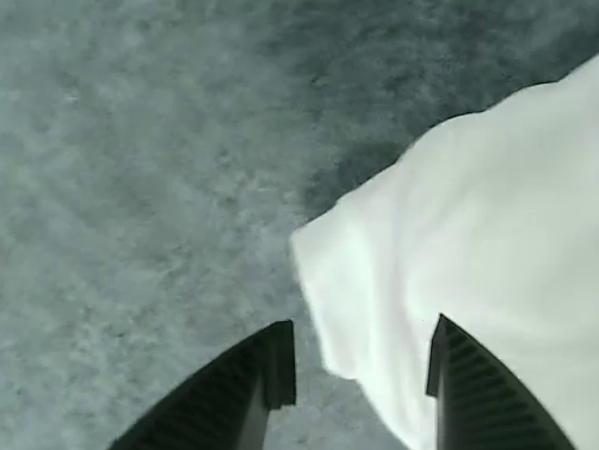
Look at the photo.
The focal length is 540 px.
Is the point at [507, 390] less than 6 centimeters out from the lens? no
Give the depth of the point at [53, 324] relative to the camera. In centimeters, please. 21.6 centimeters
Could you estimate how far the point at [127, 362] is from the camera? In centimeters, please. 21.5 centimeters
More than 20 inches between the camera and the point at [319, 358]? no
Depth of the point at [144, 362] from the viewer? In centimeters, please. 21.3 centimeters
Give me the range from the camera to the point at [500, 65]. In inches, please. 6.8 inches
